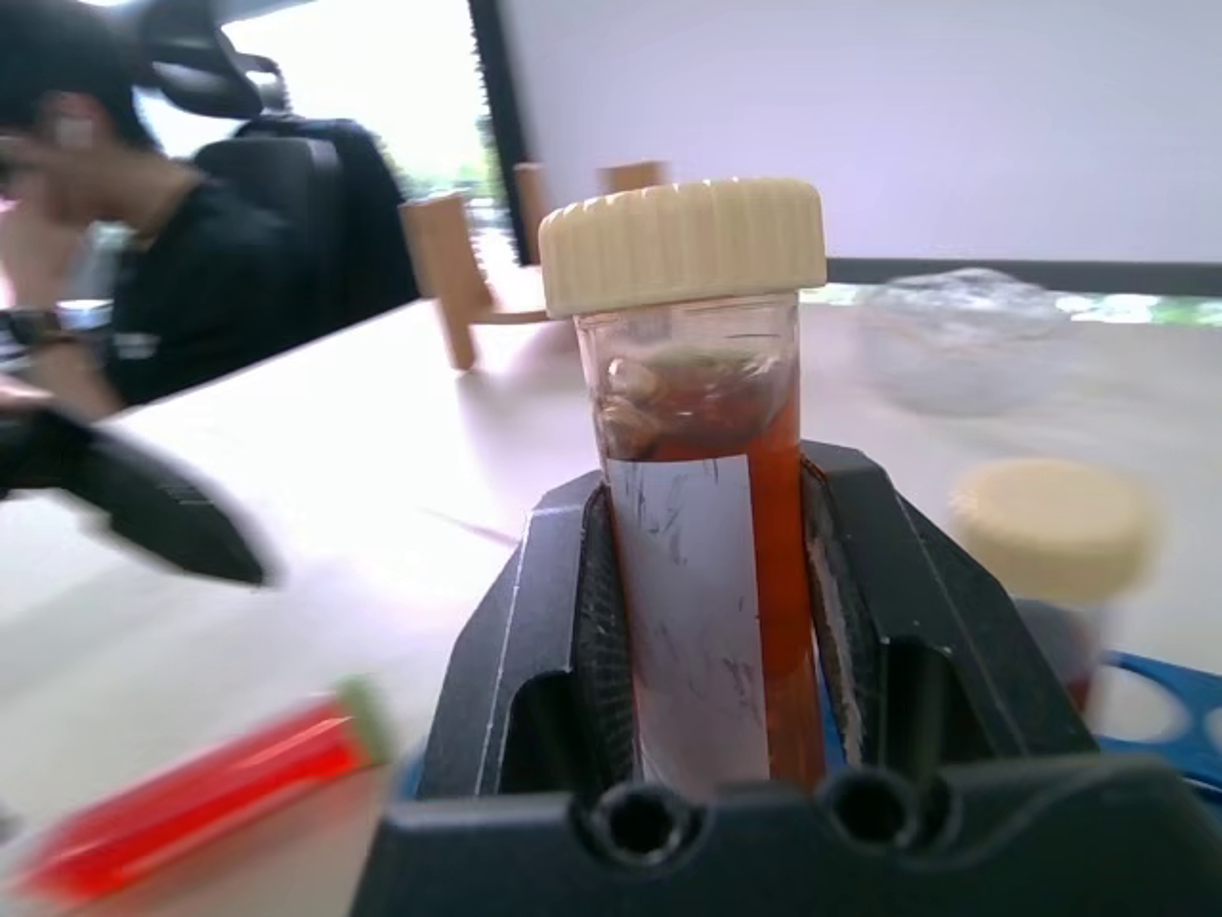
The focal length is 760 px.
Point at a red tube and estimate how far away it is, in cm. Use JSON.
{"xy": [121, 839], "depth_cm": 21.7}
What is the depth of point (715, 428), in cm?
8.2
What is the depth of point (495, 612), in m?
0.07
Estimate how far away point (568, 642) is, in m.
0.07
